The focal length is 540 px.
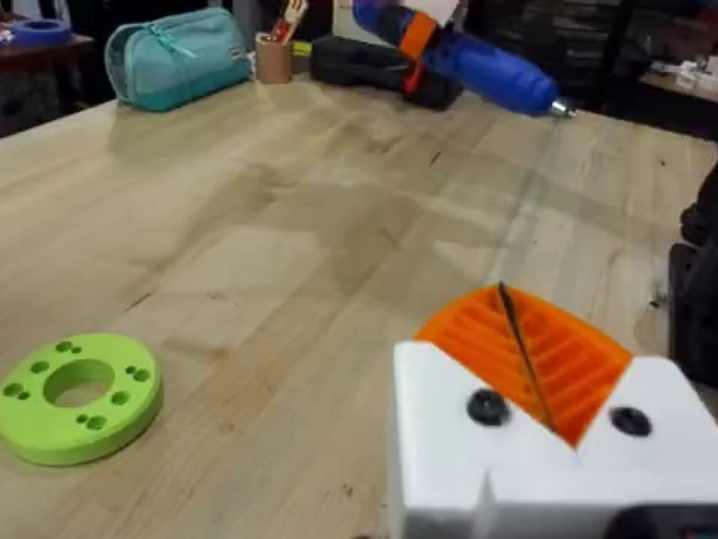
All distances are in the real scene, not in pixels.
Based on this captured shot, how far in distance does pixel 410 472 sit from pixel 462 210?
0.501m

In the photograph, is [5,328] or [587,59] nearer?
[5,328]

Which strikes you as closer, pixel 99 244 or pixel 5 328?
pixel 5 328

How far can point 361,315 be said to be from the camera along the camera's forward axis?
42.6cm

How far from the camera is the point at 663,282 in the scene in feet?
1.654

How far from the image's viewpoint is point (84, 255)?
456mm

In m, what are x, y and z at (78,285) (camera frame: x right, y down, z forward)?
(-0.217, 0.012, 0.425)

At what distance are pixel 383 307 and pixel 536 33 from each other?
4.108ft

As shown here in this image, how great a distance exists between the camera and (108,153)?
0.610m

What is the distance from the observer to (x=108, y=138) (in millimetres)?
642

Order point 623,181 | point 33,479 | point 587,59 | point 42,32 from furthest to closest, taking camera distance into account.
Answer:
1. point 587,59
2. point 42,32
3. point 623,181
4. point 33,479

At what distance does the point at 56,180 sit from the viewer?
55.0 cm

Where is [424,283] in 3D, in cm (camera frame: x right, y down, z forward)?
(5.6, 1.2, 46.6)

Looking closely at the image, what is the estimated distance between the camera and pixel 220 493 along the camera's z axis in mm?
296

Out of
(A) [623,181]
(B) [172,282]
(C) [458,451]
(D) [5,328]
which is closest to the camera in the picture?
(C) [458,451]

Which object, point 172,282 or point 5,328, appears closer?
point 5,328

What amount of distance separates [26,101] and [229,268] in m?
2.242

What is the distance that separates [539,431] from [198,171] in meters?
0.550

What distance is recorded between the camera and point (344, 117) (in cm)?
76.8

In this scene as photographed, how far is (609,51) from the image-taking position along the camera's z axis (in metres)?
1.416

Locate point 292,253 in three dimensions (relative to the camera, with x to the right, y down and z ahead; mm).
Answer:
(-59, -14, 486)

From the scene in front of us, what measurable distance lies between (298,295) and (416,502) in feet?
1.149

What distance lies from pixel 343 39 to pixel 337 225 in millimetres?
475
